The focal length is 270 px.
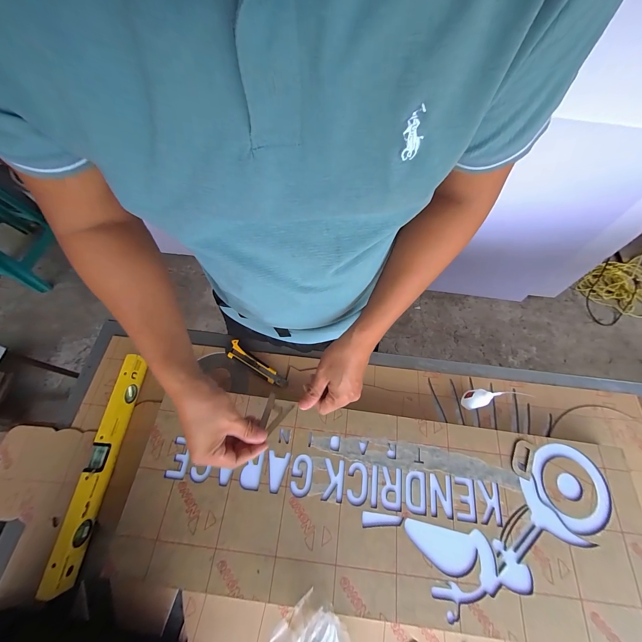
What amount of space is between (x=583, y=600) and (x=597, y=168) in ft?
5.257

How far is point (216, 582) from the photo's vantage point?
0.430 m

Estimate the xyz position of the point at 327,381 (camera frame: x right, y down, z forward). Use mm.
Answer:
(9, 87, 388)

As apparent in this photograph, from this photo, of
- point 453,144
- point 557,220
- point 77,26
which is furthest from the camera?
point 557,220

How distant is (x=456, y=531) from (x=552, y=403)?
1.177 feet

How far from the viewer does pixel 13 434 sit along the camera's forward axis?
21.26 inches

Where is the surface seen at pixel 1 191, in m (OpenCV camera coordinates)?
(-1.685, -0.684, 1.435)

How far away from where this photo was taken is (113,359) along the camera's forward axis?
2.052ft

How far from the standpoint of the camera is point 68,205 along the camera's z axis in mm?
288

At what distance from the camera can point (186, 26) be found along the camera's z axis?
0.137 m

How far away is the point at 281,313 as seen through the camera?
372mm

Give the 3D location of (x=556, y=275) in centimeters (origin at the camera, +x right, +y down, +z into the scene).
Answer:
(121.2, -23.5, 139.9)

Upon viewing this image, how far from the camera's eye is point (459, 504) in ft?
1.604

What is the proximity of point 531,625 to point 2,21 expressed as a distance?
2.770ft

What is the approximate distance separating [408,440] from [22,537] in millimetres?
709

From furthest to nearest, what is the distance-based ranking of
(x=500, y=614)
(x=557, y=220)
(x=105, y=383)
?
1. (x=557, y=220)
2. (x=105, y=383)
3. (x=500, y=614)

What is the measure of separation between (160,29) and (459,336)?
163.2cm

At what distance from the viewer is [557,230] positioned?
1387 mm

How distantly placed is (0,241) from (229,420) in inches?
82.17

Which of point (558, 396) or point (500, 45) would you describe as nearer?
point (500, 45)

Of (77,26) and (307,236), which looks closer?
(77,26)

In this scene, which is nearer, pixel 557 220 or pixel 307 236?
pixel 307 236

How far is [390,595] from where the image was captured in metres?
0.434
